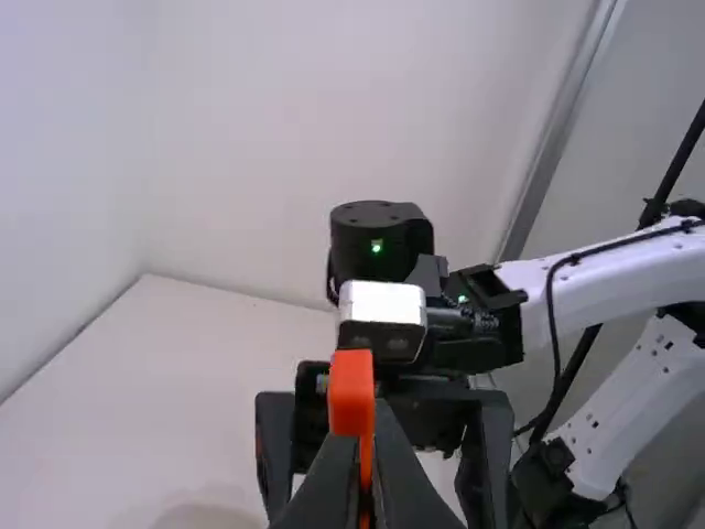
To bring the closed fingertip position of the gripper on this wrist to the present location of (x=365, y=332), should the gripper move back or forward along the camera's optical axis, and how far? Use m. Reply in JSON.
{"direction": "forward", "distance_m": 0.108}

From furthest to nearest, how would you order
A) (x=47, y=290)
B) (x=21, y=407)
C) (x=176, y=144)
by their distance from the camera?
(x=176, y=144) → (x=47, y=290) → (x=21, y=407)

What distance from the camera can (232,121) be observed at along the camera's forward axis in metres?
0.854

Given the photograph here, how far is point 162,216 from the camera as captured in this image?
0.938 m

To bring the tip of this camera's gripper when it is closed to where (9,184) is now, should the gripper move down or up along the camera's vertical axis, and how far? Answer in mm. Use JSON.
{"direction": "up", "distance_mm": 142}

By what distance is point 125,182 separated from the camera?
83.1cm

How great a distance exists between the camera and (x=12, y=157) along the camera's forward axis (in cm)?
54.3

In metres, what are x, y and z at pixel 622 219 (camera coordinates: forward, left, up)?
(0.911, -0.557, 0.104)

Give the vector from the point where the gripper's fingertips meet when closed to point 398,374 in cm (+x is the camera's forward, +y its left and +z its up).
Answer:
(16.0, -2.1, -2.8)

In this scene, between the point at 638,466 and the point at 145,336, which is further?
the point at 638,466

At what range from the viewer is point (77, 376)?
26.10 inches

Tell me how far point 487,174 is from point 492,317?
2.122 feet

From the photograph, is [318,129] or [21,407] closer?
[21,407]

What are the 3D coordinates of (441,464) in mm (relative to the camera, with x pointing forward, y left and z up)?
(676, -125, -309)

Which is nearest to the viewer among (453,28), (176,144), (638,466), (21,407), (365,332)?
(365,332)

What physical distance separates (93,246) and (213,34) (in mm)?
445

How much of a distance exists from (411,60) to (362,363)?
837mm

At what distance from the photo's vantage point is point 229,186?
91.1 cm

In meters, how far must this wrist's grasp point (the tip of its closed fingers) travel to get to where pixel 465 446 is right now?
0.178

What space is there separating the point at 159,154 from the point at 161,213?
127 mm

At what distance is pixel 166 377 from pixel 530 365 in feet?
2.269

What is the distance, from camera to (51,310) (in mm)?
684

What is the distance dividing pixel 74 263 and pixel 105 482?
1.235 ft

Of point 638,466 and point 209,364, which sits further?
point 638,466

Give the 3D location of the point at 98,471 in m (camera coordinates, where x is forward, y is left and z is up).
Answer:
(0.535, 0.331, -0.254)

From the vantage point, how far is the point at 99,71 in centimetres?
68.0

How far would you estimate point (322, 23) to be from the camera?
30.65 inches
